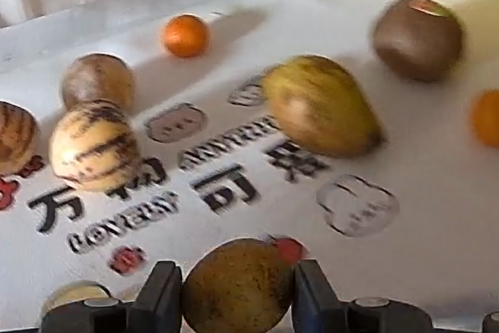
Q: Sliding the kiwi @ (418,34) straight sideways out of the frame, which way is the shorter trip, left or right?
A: right
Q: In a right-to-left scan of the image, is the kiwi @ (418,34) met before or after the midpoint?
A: before
